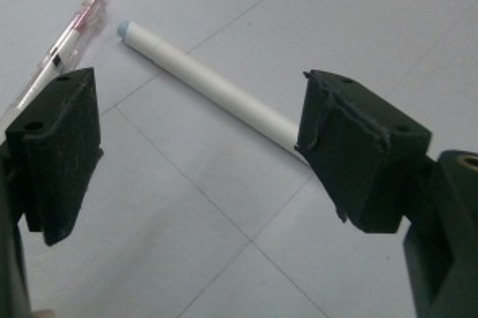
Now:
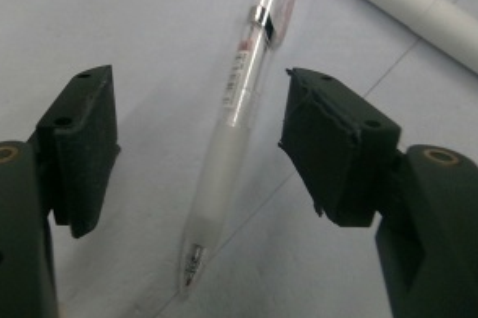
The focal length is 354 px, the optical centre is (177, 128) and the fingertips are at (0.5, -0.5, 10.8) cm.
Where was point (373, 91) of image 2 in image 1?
[126, 99]
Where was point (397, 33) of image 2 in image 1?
[149, 66]
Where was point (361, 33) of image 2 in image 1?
[126, 66]
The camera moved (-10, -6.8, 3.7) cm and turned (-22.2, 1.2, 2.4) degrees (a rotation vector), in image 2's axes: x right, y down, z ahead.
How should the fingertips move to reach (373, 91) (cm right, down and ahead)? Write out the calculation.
In image 1: (126, 99)
Lens distortion: small
Without the rotation = (126, 99) rotated by (22.2, -1.2, -2.4) degrees = (107, -49)
Disparity in x = 107 − 373 = -266 px
Pixels from centre = 107 − 177 = -70 px
Depth = (focal length × move right − pixels from centre × move ahead) ÷ disparity = (354 × (-10) − (-70) × 3.7) ÷ (-266) = (-3540 − (-259)) ÷ (-266) = -3281 ÷ (-266) = 12.3 cm
Right of the camera = (x − centre x) × depth ÷ focal length = (373 − 177) × 12.3 ÷ 354 = 6.8 cm
Down from the camera = (y − centre y) × depth ÷ focal length = (91 − 128) × 12.3 ÷ 354 = -1.3 cm
Offset = (right, down, depth) − fingertips = (6.8, -1.3, 12.3) − (0.5, -0.5, 10.8) = (6.3, -0.8, 1.5) cm
Between the fingers? no
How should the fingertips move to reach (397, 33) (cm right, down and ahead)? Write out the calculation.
In image 1: (149, 66)
Lens distortion: small
Without the rotation = (149, 66) rotated by (22.2, -1.2, -2.4) degrees = (130, -93)
Disparity in x = 130 − 397 = -267 px
Pixels from centre = 130 − 177 = -47 px
Depth = (focal length × move right − pixels from centre × move ahead) ÷ disparity = (354 × (-10) − (-47) × 3.7) ÷ (-267) = (-3540 − (-173.9)) ÷ (-267) = -3366.1 ÷ (-267) = 12.6 cm
Right of the camera = (x − centre x) × depth ÷ focal length = (397 − 177) × 12.6 ÷ 354 = 7.8 cm
Down from the camera = (y − centre y) × depth ÷ focal length = (33 − 128) × 12.6 ÷ 354 = -3.4 cm
Offset = (right, down, depth) − fingertips = (7.8, -3.4, 12.6) − (0.5, -0.5, 10.8) = (7.3, -2.9, 1.8) cm
Between the fingers? no
